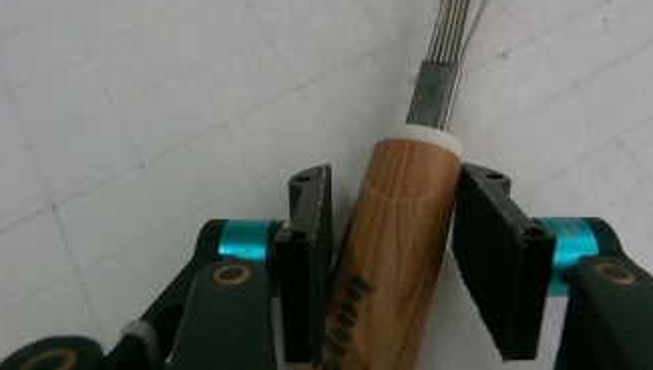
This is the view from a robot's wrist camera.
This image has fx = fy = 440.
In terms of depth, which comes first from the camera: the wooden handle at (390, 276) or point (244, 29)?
The wooden handle at (390, 276).
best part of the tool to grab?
The wooden handle, not the wires
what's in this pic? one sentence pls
A gripper with black jaws and teal accents is positioned around a wooden handle with metal wires coming out of its end, over a pale surface with faint grid lines.
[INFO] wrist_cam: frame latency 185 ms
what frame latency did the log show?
185 ms
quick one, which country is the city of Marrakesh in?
Morocco
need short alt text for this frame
A wooden-handled tool with metal wires sits between two black gripper jaws.
